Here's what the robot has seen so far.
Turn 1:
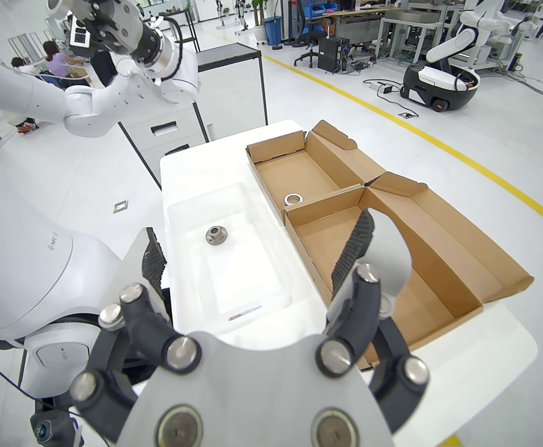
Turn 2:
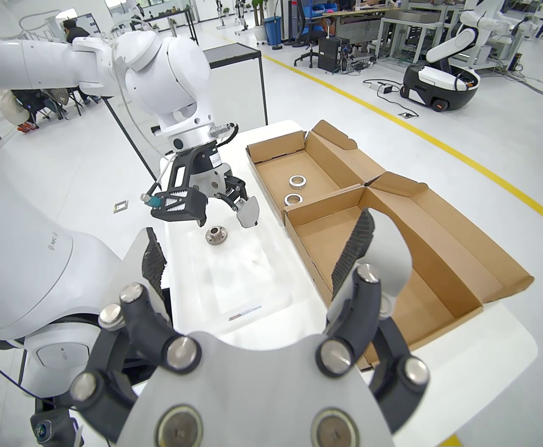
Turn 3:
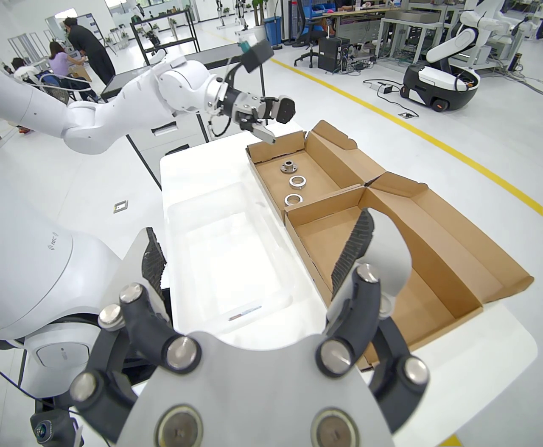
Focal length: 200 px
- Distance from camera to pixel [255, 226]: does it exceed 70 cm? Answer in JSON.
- {"value": false}
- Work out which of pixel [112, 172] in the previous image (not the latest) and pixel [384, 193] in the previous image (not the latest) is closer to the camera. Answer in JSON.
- {"value": "pixel [384, 193] in the previous image (not the latest)"}
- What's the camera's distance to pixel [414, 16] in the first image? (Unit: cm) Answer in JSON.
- {"value_cm": 248.0}
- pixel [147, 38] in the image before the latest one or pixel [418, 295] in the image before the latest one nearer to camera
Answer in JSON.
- {"value": "pixel [147, 38] in the image before the latest one"}
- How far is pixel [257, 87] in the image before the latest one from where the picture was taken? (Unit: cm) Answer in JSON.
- {"value_cm": 104.1}
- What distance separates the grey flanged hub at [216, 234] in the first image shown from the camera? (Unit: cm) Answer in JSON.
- {"value_cm": 50.7}
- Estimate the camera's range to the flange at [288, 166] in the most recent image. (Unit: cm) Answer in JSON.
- {"value_cm": 66.9}
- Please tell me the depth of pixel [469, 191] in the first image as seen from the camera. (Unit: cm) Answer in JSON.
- {"value_cm": 135.3}
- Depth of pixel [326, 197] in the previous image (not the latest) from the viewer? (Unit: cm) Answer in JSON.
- {"value_cm": 48.8}
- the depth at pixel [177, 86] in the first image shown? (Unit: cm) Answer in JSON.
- {"value_cm": 41.1}
